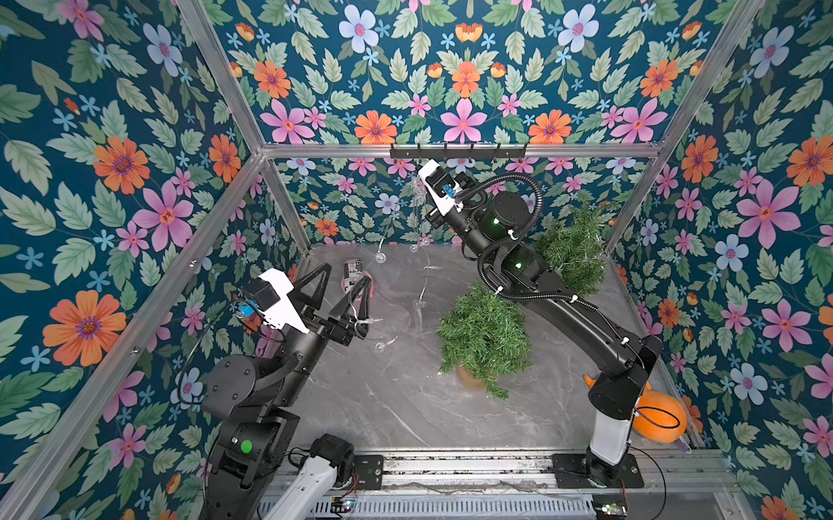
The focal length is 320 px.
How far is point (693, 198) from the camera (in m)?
0.859
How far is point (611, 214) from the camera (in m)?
1.160
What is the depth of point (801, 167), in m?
0.603
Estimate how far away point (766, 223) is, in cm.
66.9
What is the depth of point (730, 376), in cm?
76.2
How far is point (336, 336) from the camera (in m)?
0.432
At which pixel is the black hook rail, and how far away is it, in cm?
(418, 154), 93.3 cm
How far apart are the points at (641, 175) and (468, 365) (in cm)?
86.1
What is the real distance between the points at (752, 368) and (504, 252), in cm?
68.1
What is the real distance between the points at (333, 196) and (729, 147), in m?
1.101
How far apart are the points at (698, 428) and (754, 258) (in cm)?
47.6
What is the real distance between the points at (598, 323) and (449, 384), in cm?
52.7
